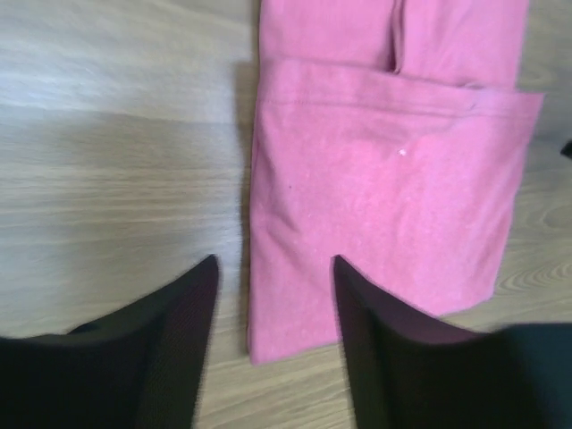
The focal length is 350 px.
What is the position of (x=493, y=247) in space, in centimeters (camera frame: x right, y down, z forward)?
(18.7, 2.5, 31.6)

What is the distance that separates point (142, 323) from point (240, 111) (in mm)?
153

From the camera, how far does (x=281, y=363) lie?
262mm

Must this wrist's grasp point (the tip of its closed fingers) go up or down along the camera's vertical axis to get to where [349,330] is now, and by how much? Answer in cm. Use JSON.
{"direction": "down", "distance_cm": 1.9}

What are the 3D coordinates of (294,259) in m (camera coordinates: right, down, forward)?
(0.004, 0.026, 0.231)

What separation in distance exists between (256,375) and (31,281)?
0.515 feet

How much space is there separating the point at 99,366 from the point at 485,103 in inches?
12.36

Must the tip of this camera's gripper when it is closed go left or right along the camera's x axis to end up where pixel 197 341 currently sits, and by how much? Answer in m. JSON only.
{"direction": "left", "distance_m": 0.024}

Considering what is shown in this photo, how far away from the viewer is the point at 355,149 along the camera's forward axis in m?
0.234

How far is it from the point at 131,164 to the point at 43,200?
0.148 ft

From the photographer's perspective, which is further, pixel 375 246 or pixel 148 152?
pixel 375 246

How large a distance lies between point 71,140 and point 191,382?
0.133m

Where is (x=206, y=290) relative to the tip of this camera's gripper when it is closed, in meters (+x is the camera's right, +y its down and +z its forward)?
(-0.024, 0.009, -0.022)

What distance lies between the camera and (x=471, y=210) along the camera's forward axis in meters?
0.294

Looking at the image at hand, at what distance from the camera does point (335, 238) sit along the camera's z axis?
242 mm

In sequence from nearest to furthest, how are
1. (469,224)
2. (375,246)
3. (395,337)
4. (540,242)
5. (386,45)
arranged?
(395,337) → (386,45) → (375,246) → (469,224) → (540,242)

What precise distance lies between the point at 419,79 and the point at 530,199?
21.6cm

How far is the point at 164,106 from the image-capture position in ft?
0.608

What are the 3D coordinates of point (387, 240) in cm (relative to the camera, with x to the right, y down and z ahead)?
(7.4, 1.6, 26.1)

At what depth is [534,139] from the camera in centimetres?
33.8

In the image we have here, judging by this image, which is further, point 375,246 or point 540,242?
point 540,242

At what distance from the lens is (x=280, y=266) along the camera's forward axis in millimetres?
229

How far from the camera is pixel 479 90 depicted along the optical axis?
0.263 meters

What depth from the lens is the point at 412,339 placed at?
6.1 centimetres

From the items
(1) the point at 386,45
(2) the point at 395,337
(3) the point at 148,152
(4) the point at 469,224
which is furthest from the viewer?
(4) the point at 469,224

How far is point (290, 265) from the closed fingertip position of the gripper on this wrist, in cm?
8.4

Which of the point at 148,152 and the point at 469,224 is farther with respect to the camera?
the point at 469,224
